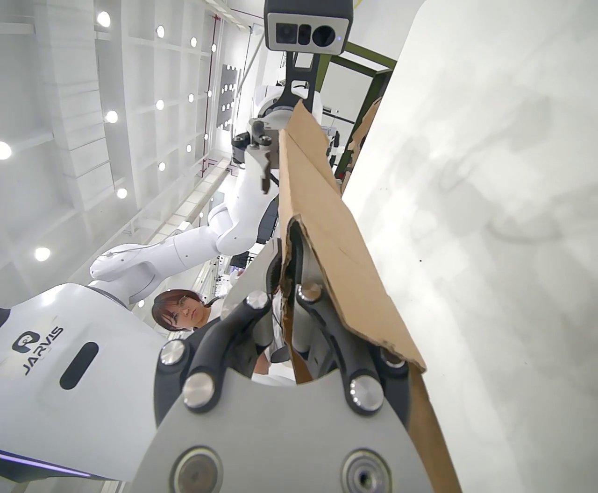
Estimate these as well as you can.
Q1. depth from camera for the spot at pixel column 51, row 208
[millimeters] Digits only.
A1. 3433

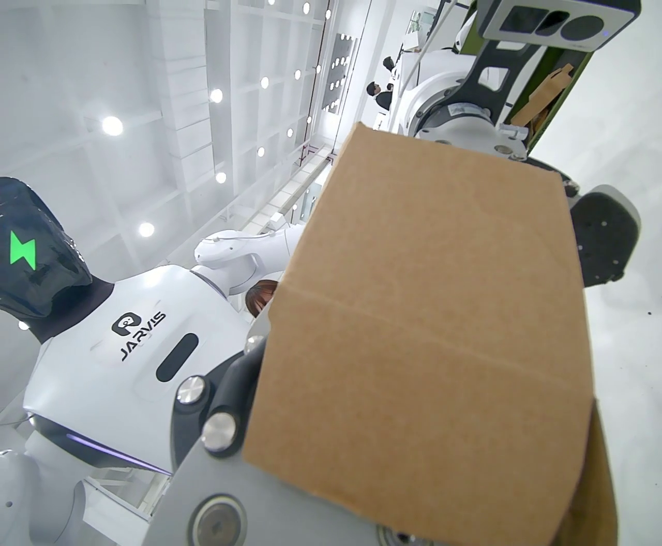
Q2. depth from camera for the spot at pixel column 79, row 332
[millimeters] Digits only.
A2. 312

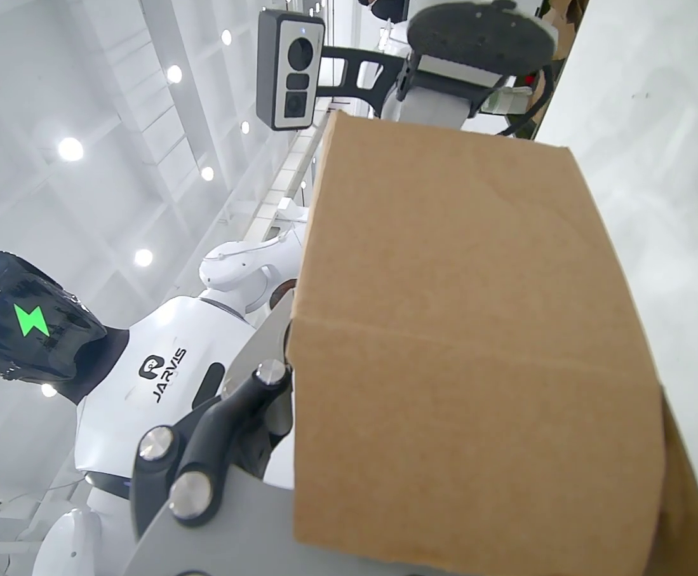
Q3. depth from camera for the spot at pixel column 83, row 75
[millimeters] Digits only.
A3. 3005

